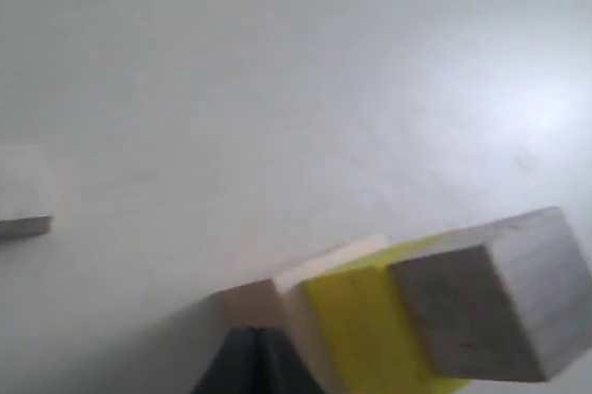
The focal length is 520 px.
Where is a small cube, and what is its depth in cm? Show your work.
Position in the image: (6, 188)
Edges: (3, 145), (9, 236)
Size in pixels = √((9 - 3)² + (236 - 145)²) = 91 px
True size ≈ 4.9 cm
Depth = focal length · true size / size in pixels = 520 · 4.9 / 91 = 28.0 cm
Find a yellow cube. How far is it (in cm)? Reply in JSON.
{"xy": [373, 338], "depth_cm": 22.9}
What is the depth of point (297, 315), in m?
0.260
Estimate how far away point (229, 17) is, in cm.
38.5
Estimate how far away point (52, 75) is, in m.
0.317
